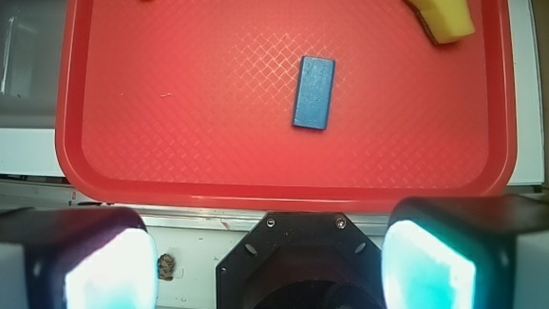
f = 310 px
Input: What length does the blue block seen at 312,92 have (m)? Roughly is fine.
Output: approximately 0.06m
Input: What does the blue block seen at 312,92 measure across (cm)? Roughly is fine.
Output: approximately 3cm
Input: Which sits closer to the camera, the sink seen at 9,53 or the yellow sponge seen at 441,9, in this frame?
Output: the yellow sponge
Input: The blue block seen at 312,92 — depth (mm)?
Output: approximately 269mm
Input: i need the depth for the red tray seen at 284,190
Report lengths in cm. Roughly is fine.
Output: approximately 27cm
